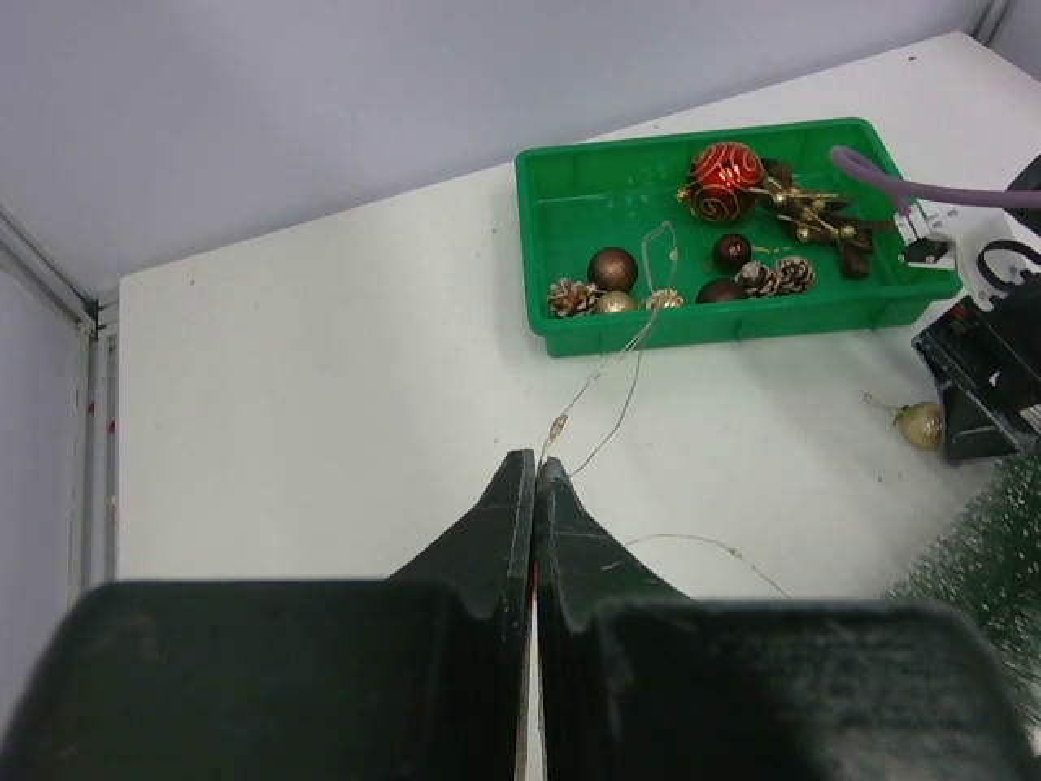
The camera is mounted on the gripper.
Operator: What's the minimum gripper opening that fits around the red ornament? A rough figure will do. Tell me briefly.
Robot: roughly 0.07 metres
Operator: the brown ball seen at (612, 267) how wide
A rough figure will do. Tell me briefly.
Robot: Approximately 0.05 metres.
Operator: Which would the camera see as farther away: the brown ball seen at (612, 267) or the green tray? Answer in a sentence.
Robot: The more distant is the green tray.
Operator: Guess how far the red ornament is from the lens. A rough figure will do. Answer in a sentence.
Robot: Its depth is about 0.63 metres.
